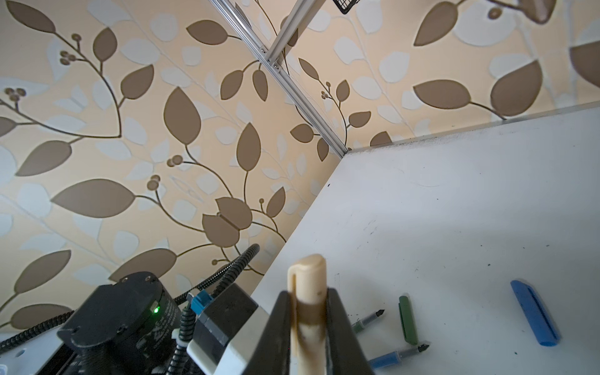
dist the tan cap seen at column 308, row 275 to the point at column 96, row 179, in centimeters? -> Roughly 70.8 centimeters
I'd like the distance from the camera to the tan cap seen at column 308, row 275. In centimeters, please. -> Roughly 8.3 centimeters
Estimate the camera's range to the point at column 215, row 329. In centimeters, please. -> Roughly 12.5 centimeters
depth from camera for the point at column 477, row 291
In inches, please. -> Roughly 10.5 inches
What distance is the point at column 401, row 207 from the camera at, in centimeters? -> Roughly 44.7 centimeters
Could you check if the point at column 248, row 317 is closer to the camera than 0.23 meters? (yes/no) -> Yes
